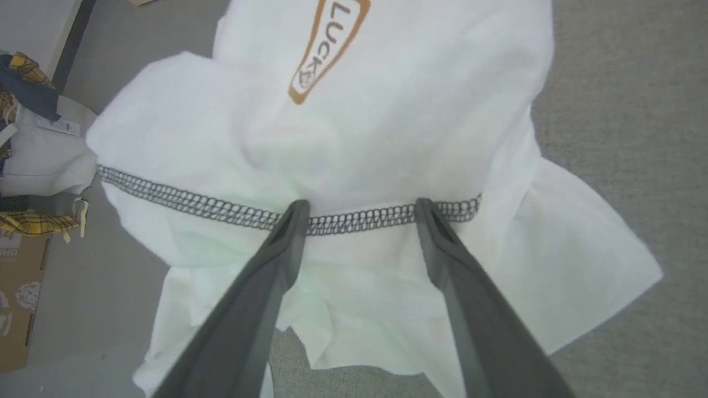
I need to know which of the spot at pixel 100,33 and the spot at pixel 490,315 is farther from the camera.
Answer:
I think the spot at pixel 100,33.
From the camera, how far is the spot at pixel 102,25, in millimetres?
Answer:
Somewhere near 1095 mm.
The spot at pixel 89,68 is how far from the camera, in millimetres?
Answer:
Estimated at 1062 mm.
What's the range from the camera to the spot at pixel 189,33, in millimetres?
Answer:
It's 865 mm away.
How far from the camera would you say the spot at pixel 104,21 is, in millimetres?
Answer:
Maybe 1093 mm.
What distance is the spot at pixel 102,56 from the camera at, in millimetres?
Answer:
Maybe 1041 mm.
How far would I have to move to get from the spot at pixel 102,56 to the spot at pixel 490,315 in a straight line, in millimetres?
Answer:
The distance is about 1543 mm.
